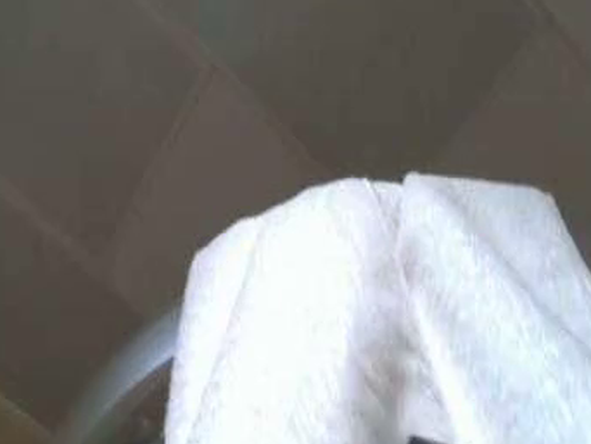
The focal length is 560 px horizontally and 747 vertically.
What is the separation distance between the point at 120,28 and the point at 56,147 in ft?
0.521

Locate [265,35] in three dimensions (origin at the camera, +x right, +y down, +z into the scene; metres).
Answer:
(-0.041, -0.177, 0.723)

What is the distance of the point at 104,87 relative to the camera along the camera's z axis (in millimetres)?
739

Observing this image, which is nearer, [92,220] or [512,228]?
[512,228]

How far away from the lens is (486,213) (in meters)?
0.394

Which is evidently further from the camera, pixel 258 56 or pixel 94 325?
pixel 94 325

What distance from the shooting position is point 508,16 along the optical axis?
721 mm

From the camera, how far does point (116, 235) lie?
2.628 feet

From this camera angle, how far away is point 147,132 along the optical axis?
75.7 centimetres

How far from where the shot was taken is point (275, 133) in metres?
0.760

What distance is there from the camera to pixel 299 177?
0.775 m

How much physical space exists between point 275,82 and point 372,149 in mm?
147

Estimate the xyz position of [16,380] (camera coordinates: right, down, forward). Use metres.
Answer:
(-0.464, 0.196, 0.884)

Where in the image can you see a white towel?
(429, 367)

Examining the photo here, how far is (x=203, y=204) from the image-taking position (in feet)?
2.591

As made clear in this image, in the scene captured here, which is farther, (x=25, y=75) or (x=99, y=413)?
(x=25, y=75)

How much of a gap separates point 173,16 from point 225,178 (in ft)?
0.568

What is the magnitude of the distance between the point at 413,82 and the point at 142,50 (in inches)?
13.86
